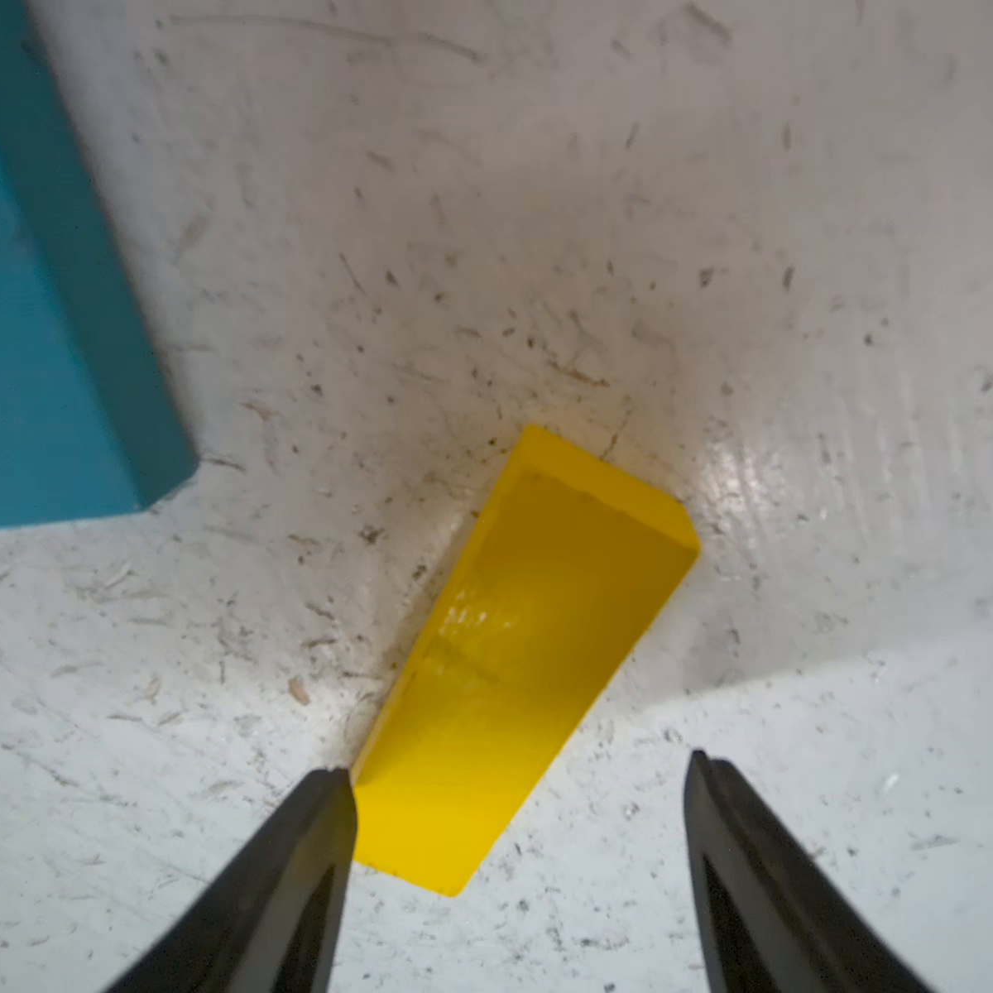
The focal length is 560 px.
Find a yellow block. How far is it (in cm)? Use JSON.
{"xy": [582, 546], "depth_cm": 8.4}
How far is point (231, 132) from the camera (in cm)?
7.6
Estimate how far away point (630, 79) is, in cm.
7.2
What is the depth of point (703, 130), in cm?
7.4
